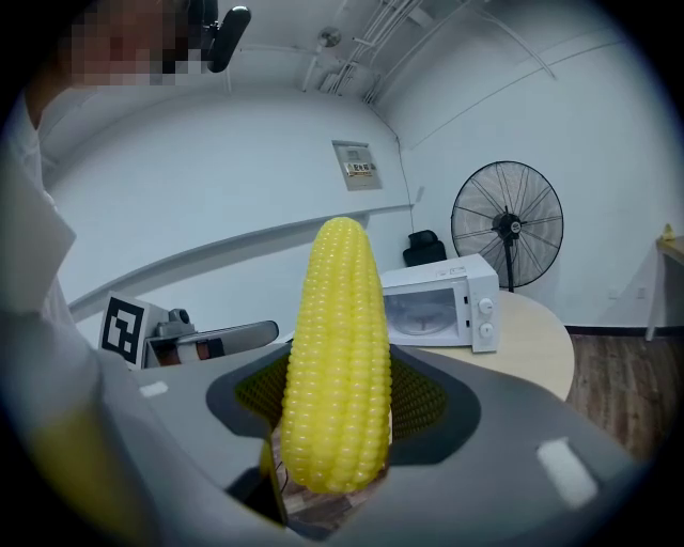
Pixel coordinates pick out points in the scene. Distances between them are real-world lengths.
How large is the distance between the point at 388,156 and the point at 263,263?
173.1cm

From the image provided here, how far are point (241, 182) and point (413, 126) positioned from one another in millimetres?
1852

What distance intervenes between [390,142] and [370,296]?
87.83 inches

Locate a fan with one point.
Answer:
(507, 224)

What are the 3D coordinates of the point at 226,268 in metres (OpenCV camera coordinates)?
(-0.867, -0.007, 1.053)

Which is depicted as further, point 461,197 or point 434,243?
point 434,243

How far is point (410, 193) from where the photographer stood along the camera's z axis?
1.67 m

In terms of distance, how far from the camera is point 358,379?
0.202 ft

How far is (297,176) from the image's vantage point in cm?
115.9

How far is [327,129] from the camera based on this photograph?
1.28 metres

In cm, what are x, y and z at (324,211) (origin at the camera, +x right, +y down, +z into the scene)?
(-14.4, -47.0, 124.4)

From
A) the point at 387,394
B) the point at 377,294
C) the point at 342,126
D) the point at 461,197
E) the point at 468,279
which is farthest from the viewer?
the point at 342,126

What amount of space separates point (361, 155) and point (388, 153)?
370mm

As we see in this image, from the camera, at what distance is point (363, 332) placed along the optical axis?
2.87 inches

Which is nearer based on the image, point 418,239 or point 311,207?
point 311,207

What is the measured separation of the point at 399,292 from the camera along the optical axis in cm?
51.9

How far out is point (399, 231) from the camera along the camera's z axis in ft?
5.32

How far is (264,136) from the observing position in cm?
103.9

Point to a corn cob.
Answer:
(337, 353)
